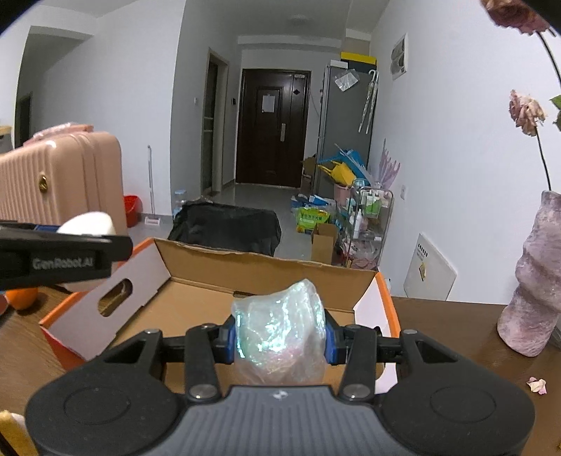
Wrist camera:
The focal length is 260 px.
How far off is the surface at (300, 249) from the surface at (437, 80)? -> About 5.7 feet.
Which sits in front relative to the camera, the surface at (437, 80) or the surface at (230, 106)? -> The surface at (437, 80).
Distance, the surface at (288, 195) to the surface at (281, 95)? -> About 5.9 feet.
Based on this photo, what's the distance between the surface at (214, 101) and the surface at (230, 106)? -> About 1.6 feet.
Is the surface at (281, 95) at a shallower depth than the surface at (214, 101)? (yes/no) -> No.
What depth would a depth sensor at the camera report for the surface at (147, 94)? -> About 6.7 feet.
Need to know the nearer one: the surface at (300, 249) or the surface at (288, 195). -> The surface at (300, 249).
